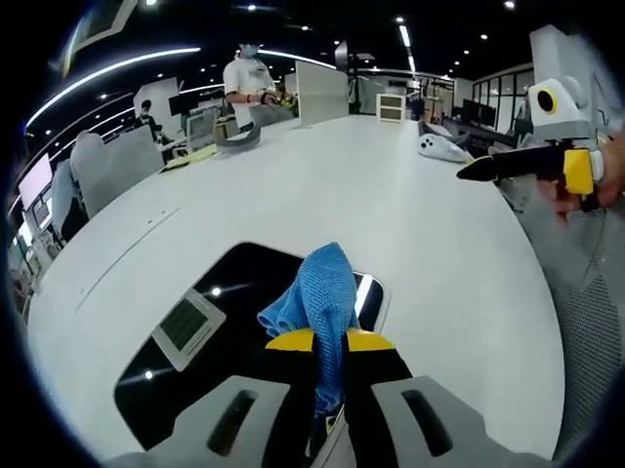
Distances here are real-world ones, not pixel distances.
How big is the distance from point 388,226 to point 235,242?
176 millimetres

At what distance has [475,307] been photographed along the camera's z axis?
0.441 ft

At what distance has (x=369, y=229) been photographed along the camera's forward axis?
0.743 feet

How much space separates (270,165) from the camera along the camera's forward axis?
1.433ft

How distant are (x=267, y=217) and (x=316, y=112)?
1.004 m

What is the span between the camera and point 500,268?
6.35 inches

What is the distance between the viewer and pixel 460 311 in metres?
0.134

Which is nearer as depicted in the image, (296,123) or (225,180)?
(225,180)

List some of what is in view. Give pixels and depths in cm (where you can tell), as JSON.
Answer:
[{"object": "white round table", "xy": [439, 244], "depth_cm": 20.0}, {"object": "crumpled blue cloth", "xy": [317, 292], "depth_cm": 11.4}, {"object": "dark rectangular mirror", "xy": [195, 361]}]

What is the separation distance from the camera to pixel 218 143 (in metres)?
0.567

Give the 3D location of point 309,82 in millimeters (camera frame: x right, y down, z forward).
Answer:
(-80, -812, 841)

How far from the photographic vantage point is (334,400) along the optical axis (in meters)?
0.082

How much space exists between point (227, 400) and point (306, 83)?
3.766 ft

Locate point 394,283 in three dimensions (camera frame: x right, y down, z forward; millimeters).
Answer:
(59, 38, 166)

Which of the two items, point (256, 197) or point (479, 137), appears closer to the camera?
point (256, 197)

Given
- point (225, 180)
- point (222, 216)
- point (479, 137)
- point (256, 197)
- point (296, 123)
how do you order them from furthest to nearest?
point (479, 137), point (296, 123), point (225, 180), point (256, 197), point (222, 216)

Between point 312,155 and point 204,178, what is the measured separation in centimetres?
27.4

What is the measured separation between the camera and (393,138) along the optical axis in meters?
0.631
